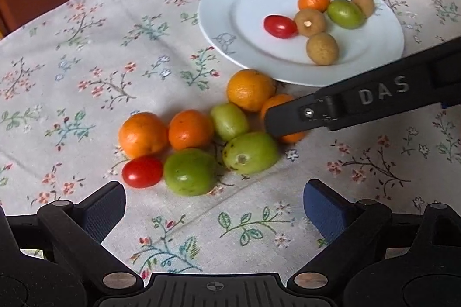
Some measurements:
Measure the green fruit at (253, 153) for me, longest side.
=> Roughly 3 centimeters.
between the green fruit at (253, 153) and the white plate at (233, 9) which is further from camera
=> The white plate.
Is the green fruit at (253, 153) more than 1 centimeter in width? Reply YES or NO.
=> YES.
